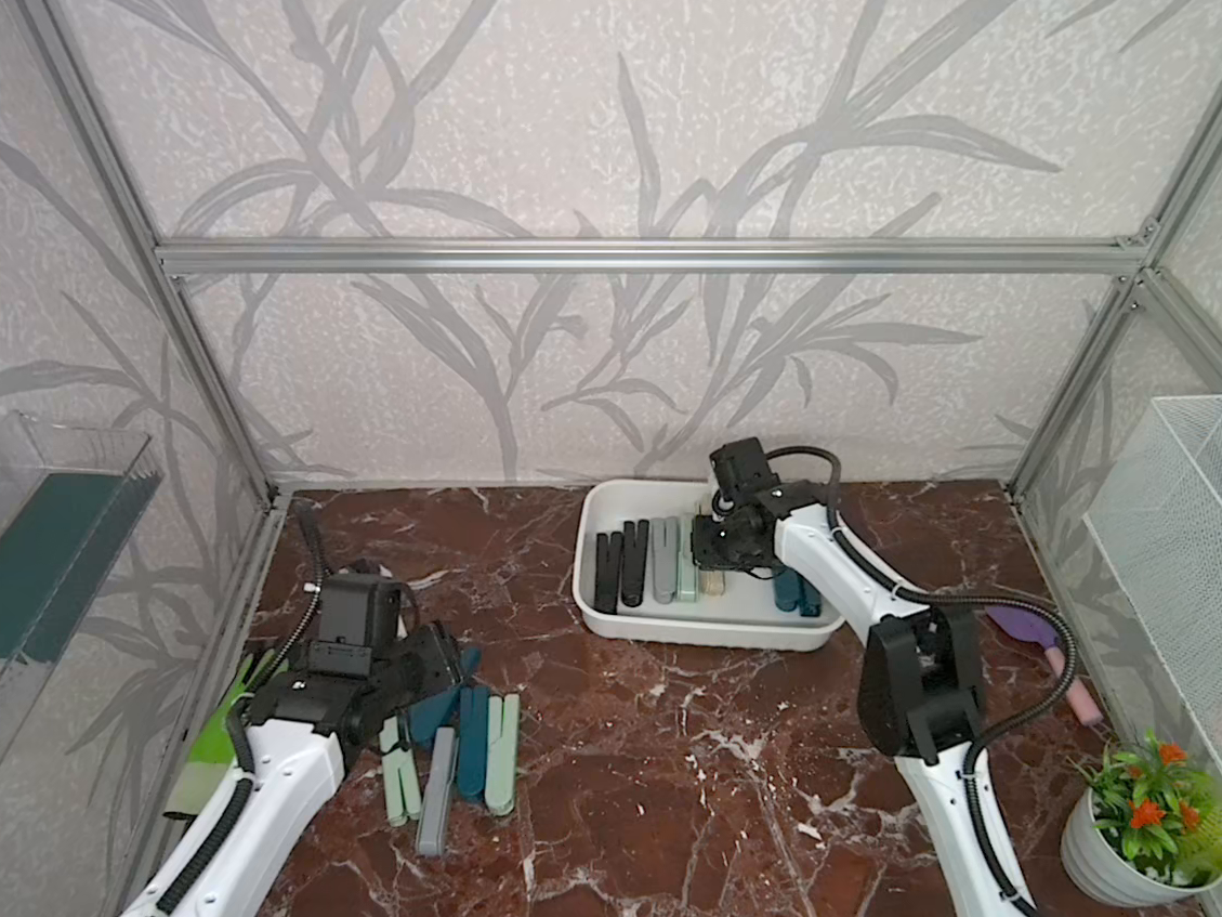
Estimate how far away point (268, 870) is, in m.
0.50
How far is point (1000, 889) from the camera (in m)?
0.66
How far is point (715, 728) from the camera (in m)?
0.97
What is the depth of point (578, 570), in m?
1.04
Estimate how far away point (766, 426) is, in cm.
119.1
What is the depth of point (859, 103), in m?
0.85
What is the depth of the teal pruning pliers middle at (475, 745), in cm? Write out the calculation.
Physical span ≈ 14.2 cm
Edge pixels: (475, 686), (475, 804)
Span in pixels = 804 - 686 = 118 px
Focal length ≈ 800 px
Distance from the camera = focal length × physical span / span in pixels = 800 × 14.2 / 118 = 96.3 cm
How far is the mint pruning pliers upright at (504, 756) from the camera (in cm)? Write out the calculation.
Physical span ≈ 13.8 cm
Edge pixels: (504, 698), (504, 814)
Span in pixels = 814 - 698 = 116 px
Distance from the camera = focal length × physical span / span in pixels = 800 × 13.8 / 116 = 95.2 cm
